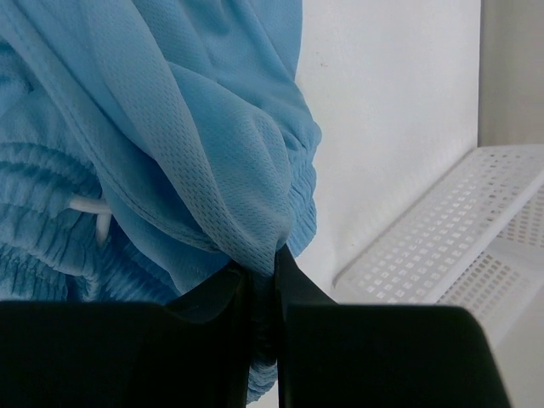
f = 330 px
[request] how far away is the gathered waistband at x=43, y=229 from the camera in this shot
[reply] 0.149 m
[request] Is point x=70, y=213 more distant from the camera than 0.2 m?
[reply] No
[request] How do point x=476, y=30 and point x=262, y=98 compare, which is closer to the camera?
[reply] Point x=262, y=98
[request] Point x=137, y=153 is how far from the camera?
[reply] 0.137 m
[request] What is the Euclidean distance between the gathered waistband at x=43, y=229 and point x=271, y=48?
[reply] 0.159 m
